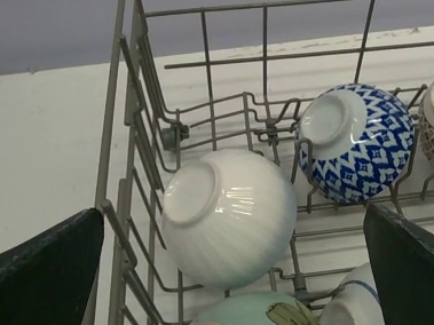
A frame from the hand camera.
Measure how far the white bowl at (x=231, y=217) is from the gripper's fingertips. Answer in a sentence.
Right now, the white bowl at (x=231, y=217) is 13.1 cm from the gripper tips.
